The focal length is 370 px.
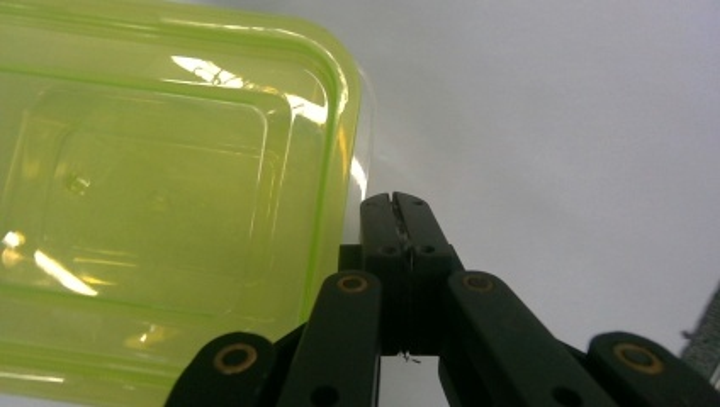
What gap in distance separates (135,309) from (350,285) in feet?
0.435

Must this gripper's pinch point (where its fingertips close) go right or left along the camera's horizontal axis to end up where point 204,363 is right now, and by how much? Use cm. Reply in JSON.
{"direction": "left", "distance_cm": 3.2}

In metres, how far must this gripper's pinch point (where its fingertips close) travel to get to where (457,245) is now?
0.049

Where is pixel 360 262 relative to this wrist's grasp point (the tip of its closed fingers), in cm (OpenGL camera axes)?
(-0.8, -0.6, 2.4)

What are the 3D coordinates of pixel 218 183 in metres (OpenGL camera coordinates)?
(-0.061, 0.009, -0.161)

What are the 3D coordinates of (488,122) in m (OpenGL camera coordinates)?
(0.055, 0.034, -0.155)

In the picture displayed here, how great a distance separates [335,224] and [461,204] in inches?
2.08

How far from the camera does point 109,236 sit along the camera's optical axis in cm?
16.0

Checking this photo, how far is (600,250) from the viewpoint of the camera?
0.494 ft

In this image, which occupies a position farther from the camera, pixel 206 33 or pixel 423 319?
pixel 206 33

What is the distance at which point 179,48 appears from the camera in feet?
0.534

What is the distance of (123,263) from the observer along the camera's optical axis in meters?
0.160

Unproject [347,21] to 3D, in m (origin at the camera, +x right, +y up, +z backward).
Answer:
(-0.005, 0.079, -0.159)

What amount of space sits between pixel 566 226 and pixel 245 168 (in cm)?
13.8

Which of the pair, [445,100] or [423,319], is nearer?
[423,319]

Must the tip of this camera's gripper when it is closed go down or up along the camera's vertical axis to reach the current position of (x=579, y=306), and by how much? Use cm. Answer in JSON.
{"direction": "down", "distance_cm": 3.3}

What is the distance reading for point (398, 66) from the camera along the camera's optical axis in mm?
157

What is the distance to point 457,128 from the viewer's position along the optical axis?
0.507 ft

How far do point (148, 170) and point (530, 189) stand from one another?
164 mm

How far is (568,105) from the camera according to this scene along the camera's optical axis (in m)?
0.156

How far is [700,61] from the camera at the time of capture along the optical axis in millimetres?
156

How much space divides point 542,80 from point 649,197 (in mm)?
66

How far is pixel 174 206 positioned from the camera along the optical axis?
0.527 ft

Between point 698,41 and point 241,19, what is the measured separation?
197 mm
